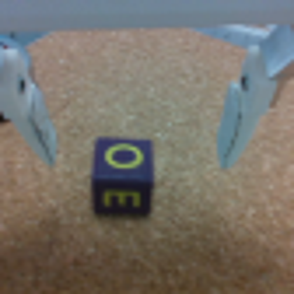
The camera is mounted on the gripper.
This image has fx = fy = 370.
The camera is separated from the purple block located at 124,176 by 21.1 cm.
To grasp the purple block located at 124,176, the gripper must open about 3.2 cm.
